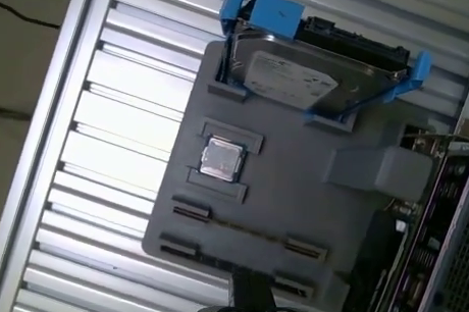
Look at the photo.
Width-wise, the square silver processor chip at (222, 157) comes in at 0.035 m.
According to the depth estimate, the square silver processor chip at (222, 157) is 0.359 m from the camera.
